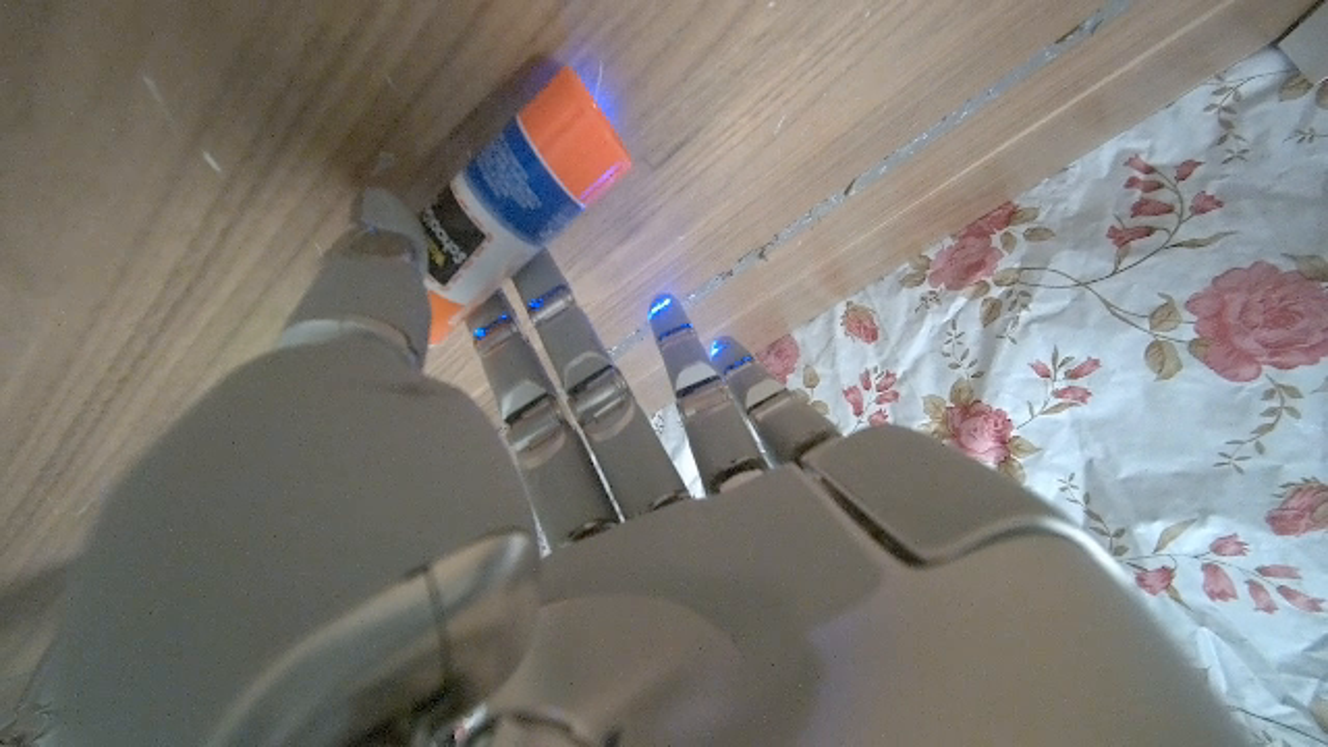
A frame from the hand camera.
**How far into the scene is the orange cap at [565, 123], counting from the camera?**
10.4 cm

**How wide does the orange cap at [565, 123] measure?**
1.6 cm

